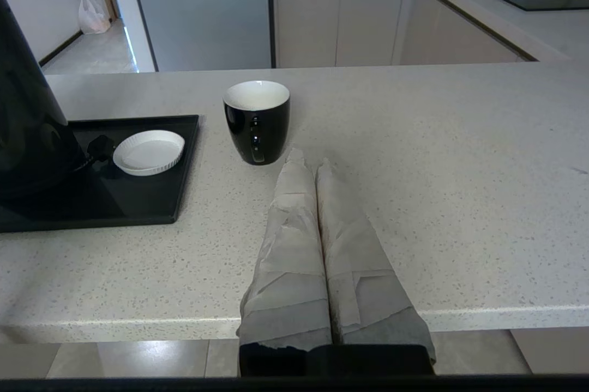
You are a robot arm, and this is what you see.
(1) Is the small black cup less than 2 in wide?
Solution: nope
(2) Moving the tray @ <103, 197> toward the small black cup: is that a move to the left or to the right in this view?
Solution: right
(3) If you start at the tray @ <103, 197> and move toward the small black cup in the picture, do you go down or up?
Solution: up
